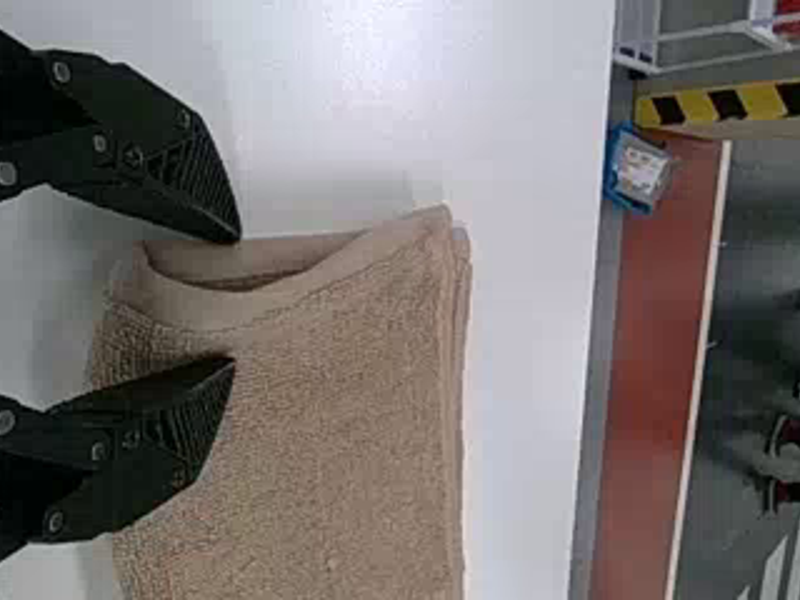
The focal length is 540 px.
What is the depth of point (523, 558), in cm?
37.8
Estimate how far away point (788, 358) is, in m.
3.913
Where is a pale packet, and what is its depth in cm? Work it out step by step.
Pixel: (641, 171)
Edges: (633, 198), (648, 151)
Span in pixels = √((648 − 633)² + (198 − 151)²) = 49 px
Actual span ≈ 15.9 cm
Distance = focal length × actual span / span in pixels = 540 × 15.9 / 49 = 175.2 cm
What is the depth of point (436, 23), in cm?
24.8
